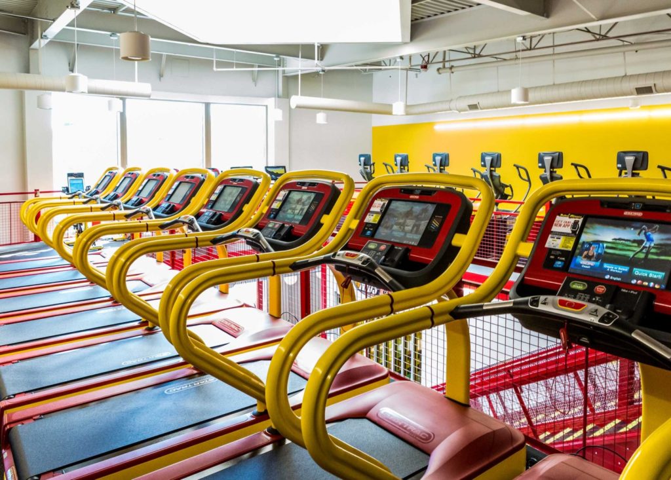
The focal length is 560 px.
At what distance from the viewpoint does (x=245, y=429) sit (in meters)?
2.61

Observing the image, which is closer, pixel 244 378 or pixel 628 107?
pixel 244 378

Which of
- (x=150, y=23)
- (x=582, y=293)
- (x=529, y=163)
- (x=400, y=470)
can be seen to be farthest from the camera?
(x=529, y=163)

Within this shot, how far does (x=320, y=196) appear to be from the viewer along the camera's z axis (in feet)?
10.6

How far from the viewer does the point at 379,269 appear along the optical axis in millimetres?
2289

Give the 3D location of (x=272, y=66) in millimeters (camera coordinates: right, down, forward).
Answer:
(-1541, -4231, 13734)

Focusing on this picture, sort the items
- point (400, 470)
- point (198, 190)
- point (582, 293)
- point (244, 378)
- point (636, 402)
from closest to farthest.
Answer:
1. point (582, 293)
2. point (400, 470)
3. point (244, 378)
4. point (636, 402)
5. point (198, 190)

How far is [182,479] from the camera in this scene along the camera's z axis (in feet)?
7.23

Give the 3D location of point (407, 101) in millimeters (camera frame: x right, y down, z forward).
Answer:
(1870, -3604, 14695)

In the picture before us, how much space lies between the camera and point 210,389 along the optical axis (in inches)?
120

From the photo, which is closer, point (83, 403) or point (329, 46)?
point (83, 403)

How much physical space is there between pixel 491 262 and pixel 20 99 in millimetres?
10280

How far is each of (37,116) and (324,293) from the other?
834 cm

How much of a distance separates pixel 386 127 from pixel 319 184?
1247 cm

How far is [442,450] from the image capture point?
222 cm

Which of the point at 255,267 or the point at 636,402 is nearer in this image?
the point at 255,267

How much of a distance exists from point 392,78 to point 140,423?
13.6 m

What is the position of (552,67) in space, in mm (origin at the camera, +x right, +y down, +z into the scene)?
(4448, -3540, 11578)

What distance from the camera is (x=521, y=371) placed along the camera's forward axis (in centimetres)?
344

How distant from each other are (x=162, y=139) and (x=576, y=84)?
28.5 ft

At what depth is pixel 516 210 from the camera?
6859mm

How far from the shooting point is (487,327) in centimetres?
521

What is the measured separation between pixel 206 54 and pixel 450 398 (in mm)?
11097
